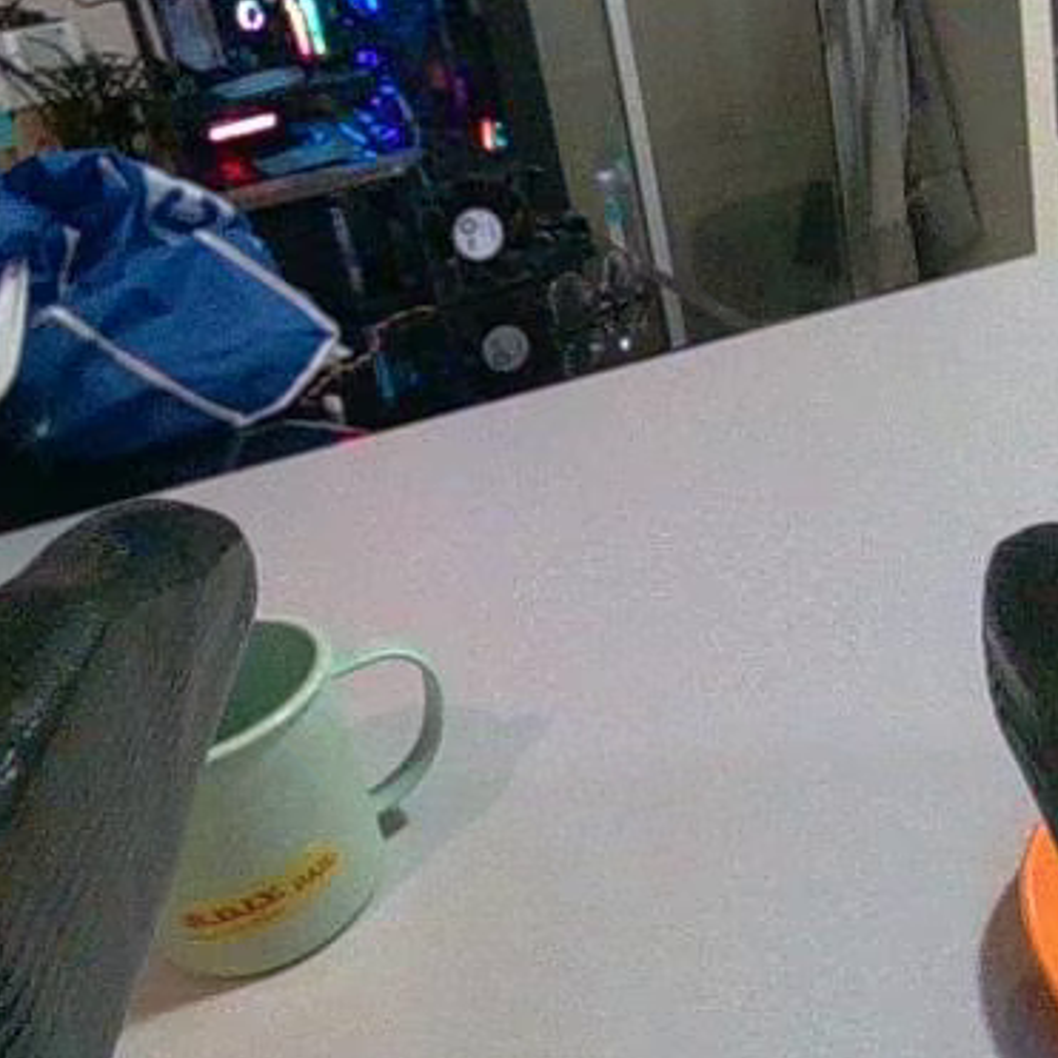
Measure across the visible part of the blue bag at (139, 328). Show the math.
Physical size ≈ 21.4 cm
Opposite edges: (139, 163), (139, 452)
Size in pixels = 452 - 163 = 289 px
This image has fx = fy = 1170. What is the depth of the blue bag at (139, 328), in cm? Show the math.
Depth = focal length · physical size / size in pixels = 1170 · 21.4 / 289 = 86.6 cm
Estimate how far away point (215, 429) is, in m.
0.847
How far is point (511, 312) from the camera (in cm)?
106.1
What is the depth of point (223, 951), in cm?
32.7
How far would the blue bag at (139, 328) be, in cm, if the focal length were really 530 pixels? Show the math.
Depth = focal length · physical size / size in pixels = 530 · 21.4 / 289 = 39.2 cm
